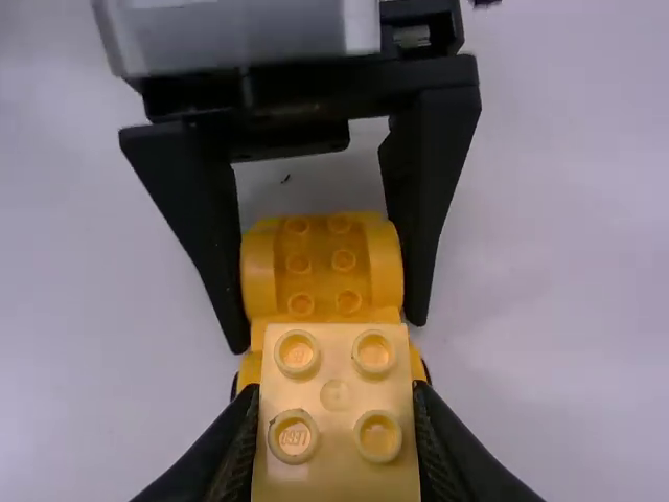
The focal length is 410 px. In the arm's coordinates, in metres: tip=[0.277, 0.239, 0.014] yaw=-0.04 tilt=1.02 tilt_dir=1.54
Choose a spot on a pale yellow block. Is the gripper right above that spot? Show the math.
Pale yellow block: pixel (335, 423)
Where the gripper would land: (338, 406)
Offset right in the image: about -0.001 m
Offset up in the image: about -0.006 m
Image right, in the arm's axes = (cos(yaw), sin(yaw)) = (cos(-0.04), sin(-0.04)) = (0.999, -0.040)
Image up, in the arm's axes = (-sin(yaw), cos(yaw)) = (0.040, 0.999)
Move = offset right * image right + offset up * image up = -0.001 * (0.999, -0.040) + (-0.006) * (0.040, 0.999) = (-0.001, -0.006) m
Goal = tip + move = (0.277, 0.239) + (-0.001, -0.006) = (0.276, 0.233) m
Length of the move = sqrt((-0.001)^2 + (-0.006)^2) = 0.006 m
Lined up (within 0.02 m)? 0.006 < 0.02, so yes
